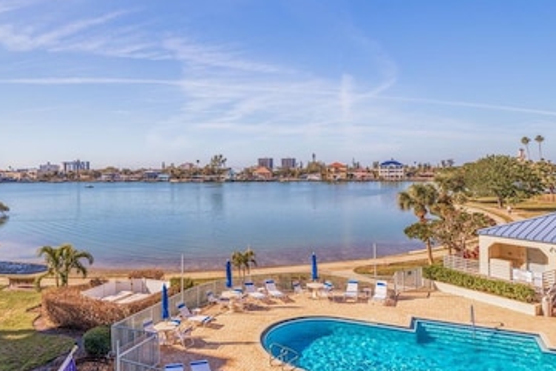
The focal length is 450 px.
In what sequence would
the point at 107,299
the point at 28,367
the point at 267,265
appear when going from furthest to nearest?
the point at 267,265
the point at 107,299
the point at 28,367

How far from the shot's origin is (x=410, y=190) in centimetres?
2958

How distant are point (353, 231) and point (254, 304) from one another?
38.0 metres

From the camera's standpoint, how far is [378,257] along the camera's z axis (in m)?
38.6

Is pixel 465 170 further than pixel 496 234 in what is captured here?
Yes

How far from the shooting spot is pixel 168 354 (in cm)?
1402

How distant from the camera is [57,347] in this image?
14.4 m

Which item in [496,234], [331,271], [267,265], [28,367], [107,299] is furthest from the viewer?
[267,265]

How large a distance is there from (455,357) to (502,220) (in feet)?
122

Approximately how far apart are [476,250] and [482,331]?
11837 millimetres

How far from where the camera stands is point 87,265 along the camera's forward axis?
36.3m

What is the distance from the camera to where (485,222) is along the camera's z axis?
27.3 m

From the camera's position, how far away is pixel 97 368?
12847mm

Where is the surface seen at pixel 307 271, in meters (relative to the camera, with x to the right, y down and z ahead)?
(1.68, 5.35, 28.35)

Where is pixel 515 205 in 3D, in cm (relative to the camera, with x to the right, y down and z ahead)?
(3169, 264, 6470)

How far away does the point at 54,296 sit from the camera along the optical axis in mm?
16703

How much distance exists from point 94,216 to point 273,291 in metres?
64.9

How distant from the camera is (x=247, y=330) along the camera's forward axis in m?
16.3

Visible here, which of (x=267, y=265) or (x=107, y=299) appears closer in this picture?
(x=107, y=299)

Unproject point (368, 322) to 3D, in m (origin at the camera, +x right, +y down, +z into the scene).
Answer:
(3.35, 5.20, 17.71)

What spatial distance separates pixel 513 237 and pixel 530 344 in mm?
5641

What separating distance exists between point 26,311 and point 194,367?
10.4 meters

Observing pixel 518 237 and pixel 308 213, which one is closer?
pixel 518 237
